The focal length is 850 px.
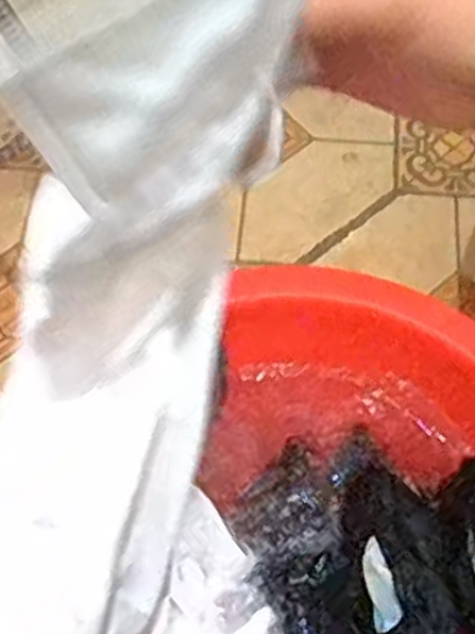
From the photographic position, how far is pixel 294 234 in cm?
82.2

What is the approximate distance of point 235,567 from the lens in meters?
0.629

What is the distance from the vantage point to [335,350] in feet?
2.216

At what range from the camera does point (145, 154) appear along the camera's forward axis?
0.206 m

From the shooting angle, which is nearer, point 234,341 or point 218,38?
point 218,38

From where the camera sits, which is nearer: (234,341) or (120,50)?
(120,50)

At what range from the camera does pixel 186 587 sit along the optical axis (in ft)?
2.042

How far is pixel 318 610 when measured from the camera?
61.0 centimetres

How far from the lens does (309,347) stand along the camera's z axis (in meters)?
0.681

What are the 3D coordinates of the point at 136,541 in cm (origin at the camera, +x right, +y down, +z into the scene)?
(-3.9, 8.7, 33.6)

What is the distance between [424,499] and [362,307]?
5.87 inches

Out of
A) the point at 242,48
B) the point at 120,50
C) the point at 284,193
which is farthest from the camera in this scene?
the point at 284,193

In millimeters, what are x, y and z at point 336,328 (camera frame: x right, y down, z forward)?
(78, 9, 665)

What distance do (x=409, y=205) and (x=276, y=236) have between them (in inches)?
5.30

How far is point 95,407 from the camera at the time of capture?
0.301 meters

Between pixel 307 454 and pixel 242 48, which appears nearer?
pixel 242 48

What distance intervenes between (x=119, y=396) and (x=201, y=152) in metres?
0.107

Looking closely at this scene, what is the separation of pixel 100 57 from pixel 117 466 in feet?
0.542

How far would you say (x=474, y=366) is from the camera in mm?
607

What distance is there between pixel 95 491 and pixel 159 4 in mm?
183

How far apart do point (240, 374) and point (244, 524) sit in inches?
4.62

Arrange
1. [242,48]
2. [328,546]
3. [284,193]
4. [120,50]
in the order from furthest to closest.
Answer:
[284,193] > [328,546] > [242,48] > [120,50]

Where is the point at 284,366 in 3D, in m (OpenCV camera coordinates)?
(0.038, 0.039, 0.682)
